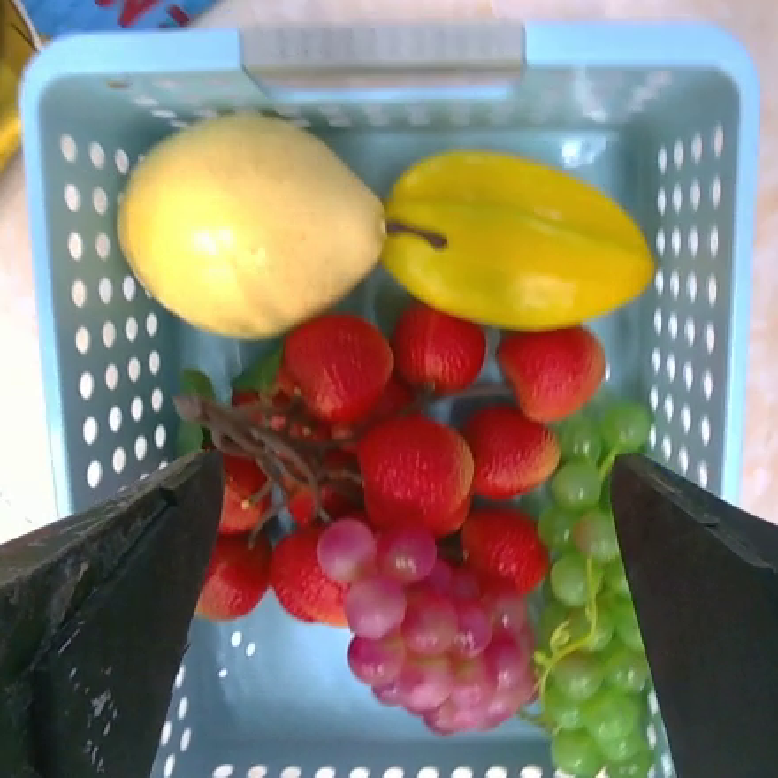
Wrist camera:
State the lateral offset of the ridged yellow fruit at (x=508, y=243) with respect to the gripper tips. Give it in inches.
right: 1.1
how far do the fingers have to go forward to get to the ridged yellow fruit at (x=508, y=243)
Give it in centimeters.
9.7
